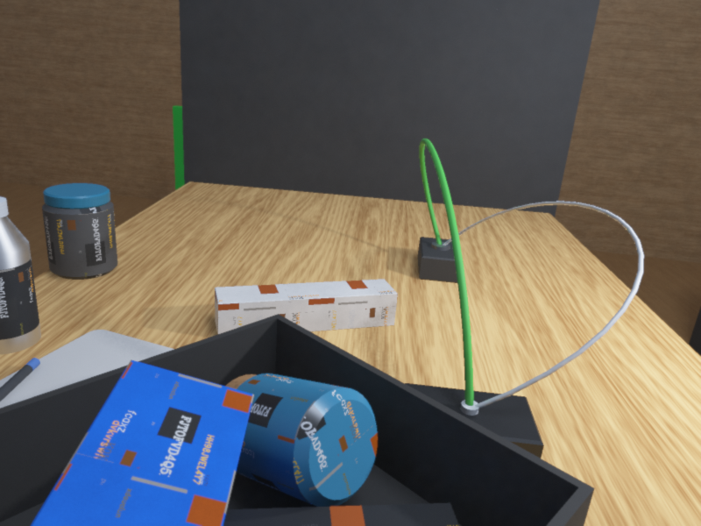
[request] Checking: how far is the point at (376,465) from my camera right now in cm?
[reply] 40.0 cm
[request] Estimate the camera's range to the box at (308,304). Answer in cm.
[reply] 58.4 cm
[request] Is it the case that the jar at (307,437) is closer to the camera than the point at (528,410)?
[reply] yes
[request] Quick check: how far is the point at (528,410) from the jar at (307,437) in cm?
[reply] 21.5 cm
[request] I'd like the distance from the camera to the point at (555,43). Answer in cm.
[reply] 106.4 cm
[request] What's the distance from my viewpoint to the point at (141,401) in cm?
[reply] 26.1 cm
[request] Can you tell if the point at (430,83) is more than 200 cm away from the camera?
[reply] no
[request] Could you estimate how far the point at (499,480) is from the camera in cm?
[reply] 32.6 cm
